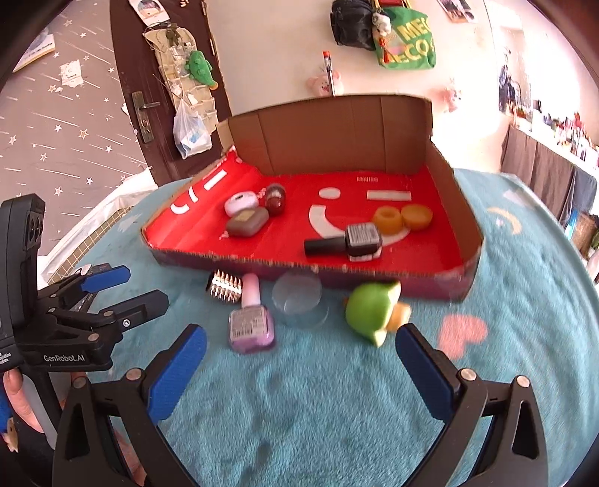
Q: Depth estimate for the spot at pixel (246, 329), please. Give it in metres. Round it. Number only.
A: 0.17
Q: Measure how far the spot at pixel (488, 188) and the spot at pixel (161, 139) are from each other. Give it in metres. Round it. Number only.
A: 1.20
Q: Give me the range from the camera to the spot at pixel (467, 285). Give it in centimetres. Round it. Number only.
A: 14
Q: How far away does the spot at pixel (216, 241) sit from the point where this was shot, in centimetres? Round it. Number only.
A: 29
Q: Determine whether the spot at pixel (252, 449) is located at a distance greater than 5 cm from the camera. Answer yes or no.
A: Yes
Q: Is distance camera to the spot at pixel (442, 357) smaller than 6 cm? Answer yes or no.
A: No
